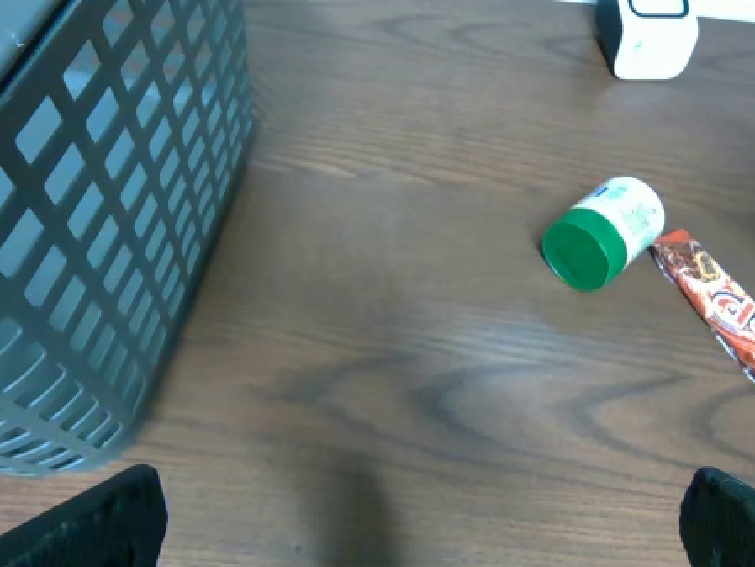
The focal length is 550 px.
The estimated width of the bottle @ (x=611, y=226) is 0.062 m.
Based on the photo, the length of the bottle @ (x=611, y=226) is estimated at 0.102 m.
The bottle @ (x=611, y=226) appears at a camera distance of 0.420 m.
